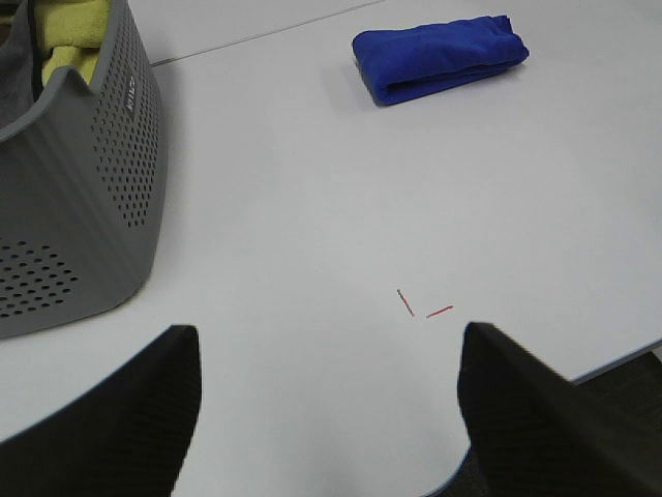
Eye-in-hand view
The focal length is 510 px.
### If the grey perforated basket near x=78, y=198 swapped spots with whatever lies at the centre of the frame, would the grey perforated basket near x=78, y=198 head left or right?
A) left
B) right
B) right

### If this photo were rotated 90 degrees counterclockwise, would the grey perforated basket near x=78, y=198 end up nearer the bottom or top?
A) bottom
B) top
A) bottom

